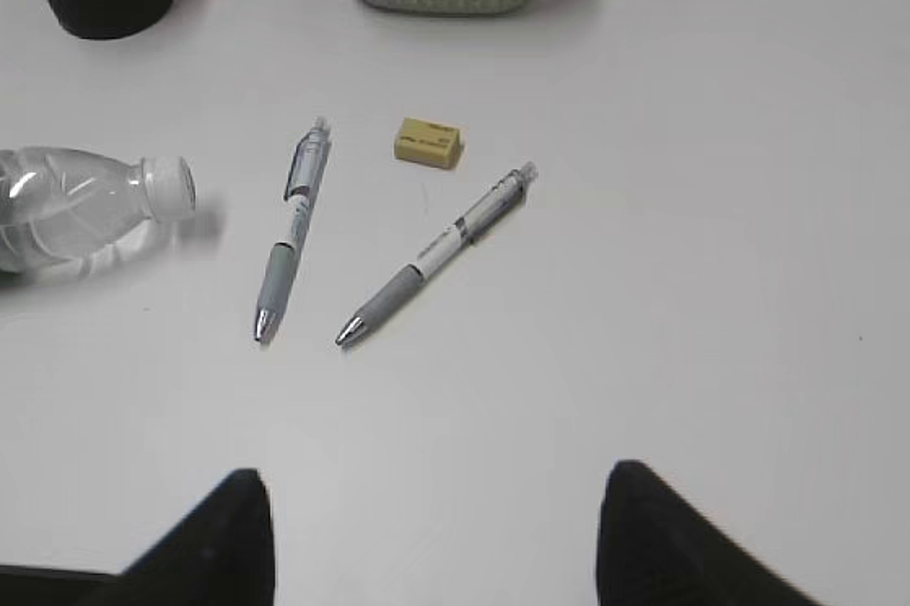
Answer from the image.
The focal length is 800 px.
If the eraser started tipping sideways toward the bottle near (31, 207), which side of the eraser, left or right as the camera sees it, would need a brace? left
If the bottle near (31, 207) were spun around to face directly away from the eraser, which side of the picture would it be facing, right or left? left
